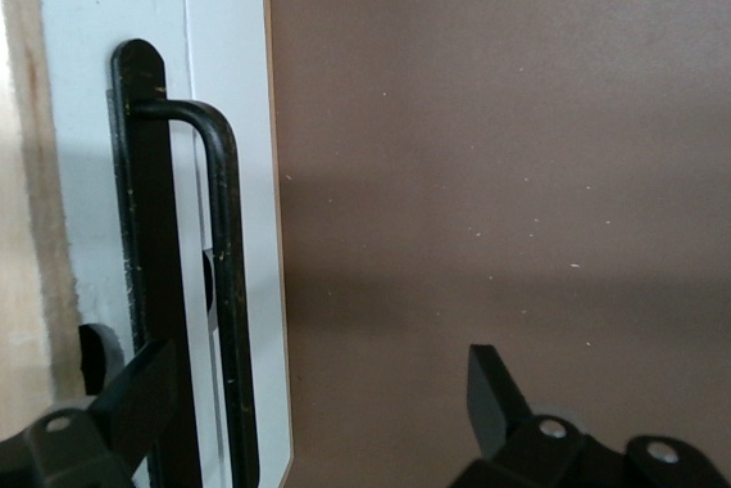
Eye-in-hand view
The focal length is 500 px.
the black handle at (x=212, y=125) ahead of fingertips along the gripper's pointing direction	9 millimeters
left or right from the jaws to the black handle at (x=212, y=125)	left
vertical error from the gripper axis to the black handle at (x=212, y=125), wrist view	up by 82 millimeters
